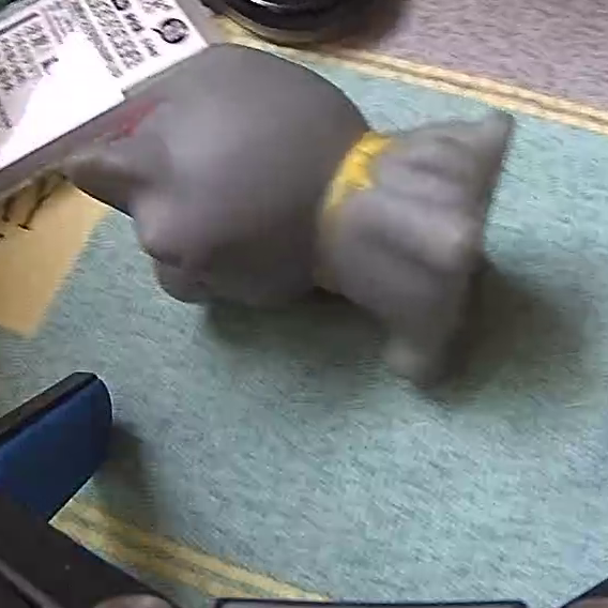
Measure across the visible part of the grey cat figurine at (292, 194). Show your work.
Physical size ~ 6.7 cm
Edges: (112, 138), (482, 255)
Size in pixels = sqrt((482 - 112)**2 + (255 - 138)**2) = 388 px
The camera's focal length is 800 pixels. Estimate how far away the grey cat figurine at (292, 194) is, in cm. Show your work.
Depth = focal length * physical size / size in pixels = 800 * 6.7 / 388 = 13.8 cm
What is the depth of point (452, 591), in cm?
13.6
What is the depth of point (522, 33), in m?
0.208
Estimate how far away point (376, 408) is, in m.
0.155
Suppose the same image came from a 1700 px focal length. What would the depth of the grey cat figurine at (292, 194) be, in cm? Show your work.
Depth = focal length * physical size / size in pixels = 1700 * 6.7 / 388 = 29.4 cm
